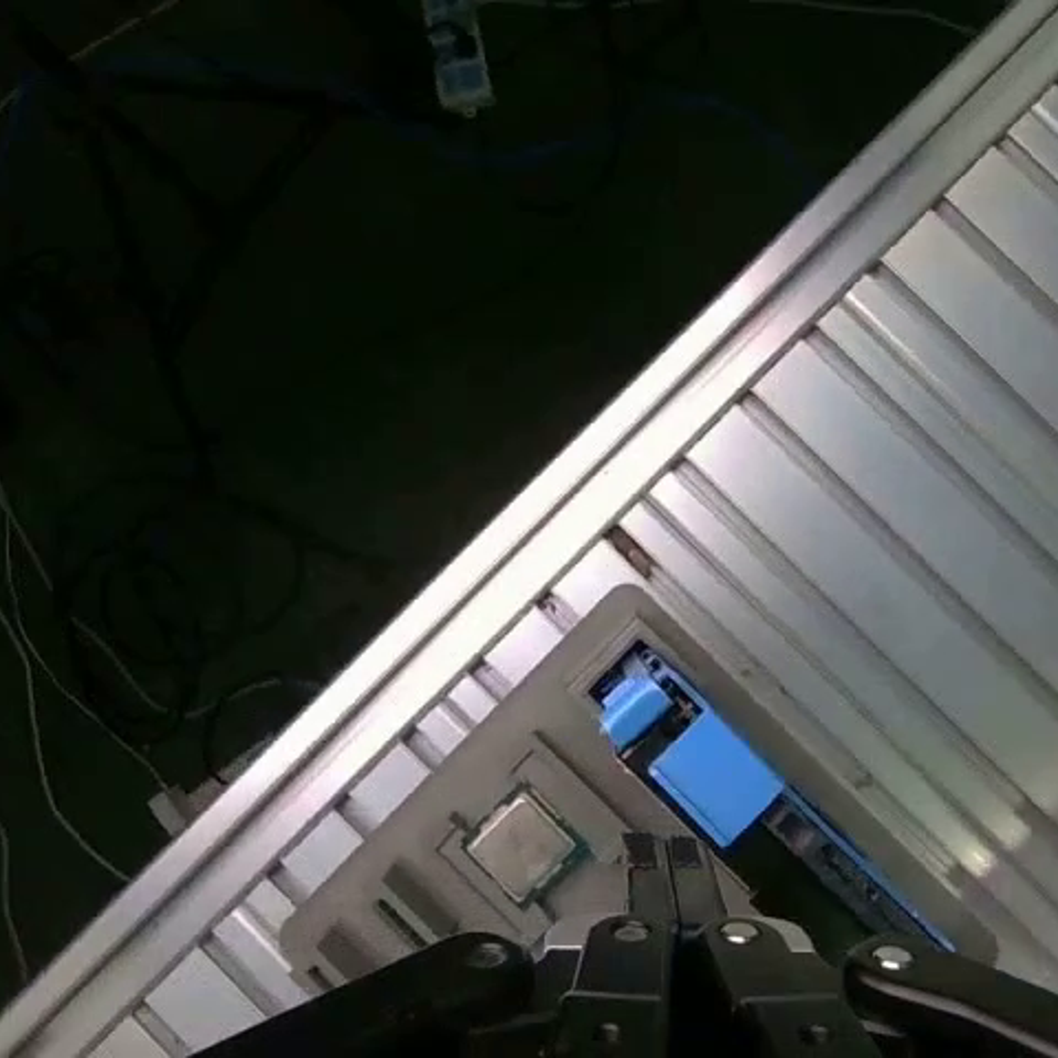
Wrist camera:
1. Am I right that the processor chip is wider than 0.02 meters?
Yes
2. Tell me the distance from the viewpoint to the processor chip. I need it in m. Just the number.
0.339
